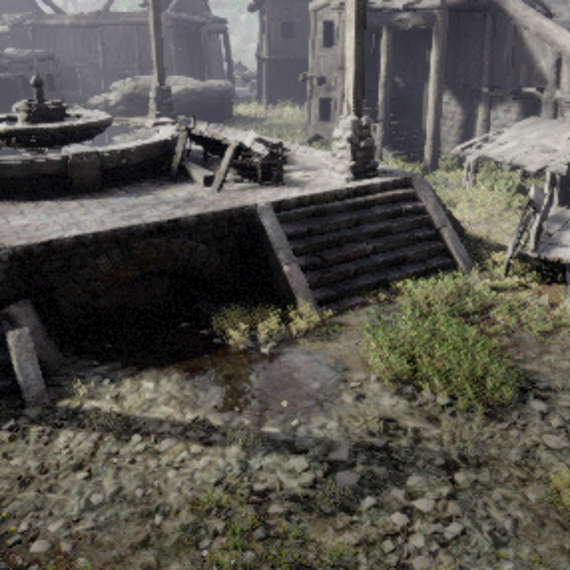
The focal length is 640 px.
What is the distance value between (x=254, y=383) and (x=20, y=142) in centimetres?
794

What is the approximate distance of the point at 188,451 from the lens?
7.33 metres

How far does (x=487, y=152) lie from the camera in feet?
55.8

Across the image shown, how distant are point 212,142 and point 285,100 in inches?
1012

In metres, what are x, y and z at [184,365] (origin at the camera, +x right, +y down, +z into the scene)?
(-1.42, 1.09, 9.08)

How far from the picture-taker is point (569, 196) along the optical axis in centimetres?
1596

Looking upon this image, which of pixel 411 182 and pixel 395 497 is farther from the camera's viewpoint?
pixel 411 182

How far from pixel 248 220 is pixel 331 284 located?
181 centimetres

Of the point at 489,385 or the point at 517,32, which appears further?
the point at 517,32

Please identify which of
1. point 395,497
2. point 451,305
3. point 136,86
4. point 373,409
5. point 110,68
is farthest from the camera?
point 110,68

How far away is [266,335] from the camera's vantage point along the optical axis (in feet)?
31.8

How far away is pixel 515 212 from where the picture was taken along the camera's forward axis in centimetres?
1563

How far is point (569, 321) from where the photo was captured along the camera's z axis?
1012 cm

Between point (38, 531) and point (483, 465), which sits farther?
point (483, 465)

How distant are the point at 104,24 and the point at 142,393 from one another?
36.0 meters

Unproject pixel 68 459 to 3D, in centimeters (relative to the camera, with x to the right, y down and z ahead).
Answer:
(-238, 187, 717)

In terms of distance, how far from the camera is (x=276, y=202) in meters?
11.1

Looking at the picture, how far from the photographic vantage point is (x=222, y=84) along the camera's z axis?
31.1m

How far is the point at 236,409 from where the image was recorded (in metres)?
8.07

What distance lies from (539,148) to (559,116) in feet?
9.59

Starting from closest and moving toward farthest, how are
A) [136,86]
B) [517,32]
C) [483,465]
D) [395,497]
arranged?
[395,497] → [483,465] → [517,32] → [136,86]

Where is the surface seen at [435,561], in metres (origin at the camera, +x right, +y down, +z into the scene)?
(1.32, 2.40, 5.91)

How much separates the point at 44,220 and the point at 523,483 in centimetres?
800
